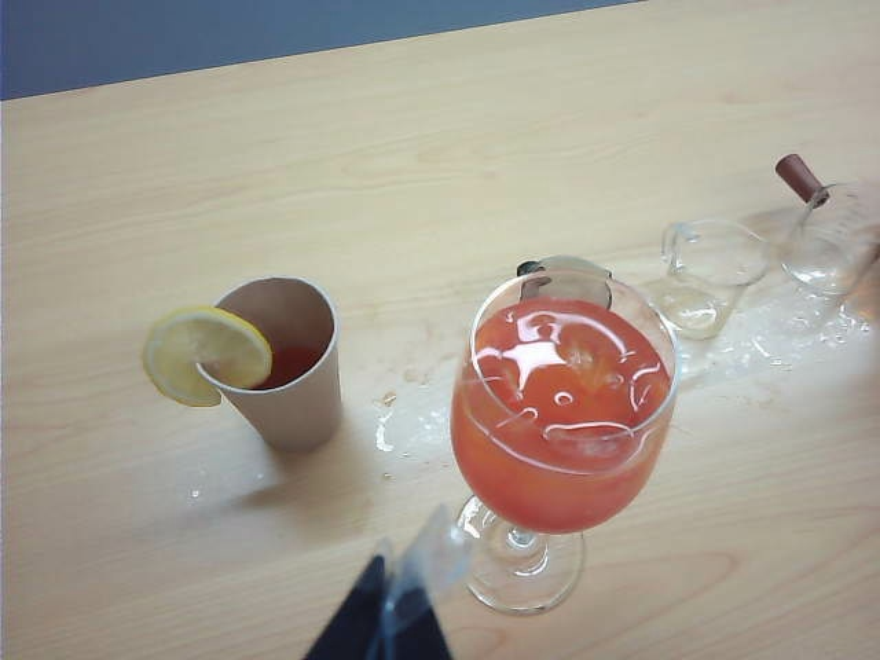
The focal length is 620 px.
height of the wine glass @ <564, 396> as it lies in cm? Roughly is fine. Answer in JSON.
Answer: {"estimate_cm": 19}
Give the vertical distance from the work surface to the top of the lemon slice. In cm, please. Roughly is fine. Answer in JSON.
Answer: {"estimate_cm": 11}
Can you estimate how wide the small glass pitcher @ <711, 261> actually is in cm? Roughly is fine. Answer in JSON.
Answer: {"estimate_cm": 7}
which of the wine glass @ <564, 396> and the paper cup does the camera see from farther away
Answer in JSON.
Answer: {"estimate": "paper cup"}
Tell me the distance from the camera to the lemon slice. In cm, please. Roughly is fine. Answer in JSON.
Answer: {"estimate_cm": 32}
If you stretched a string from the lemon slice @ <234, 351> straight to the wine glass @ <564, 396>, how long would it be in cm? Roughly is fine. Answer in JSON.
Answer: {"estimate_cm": 19}
